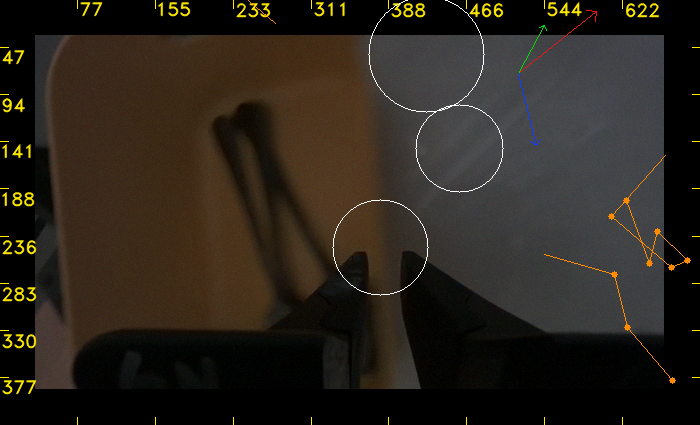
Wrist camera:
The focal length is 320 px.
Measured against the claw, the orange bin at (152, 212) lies left.
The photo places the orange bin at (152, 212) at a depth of 18 cm.
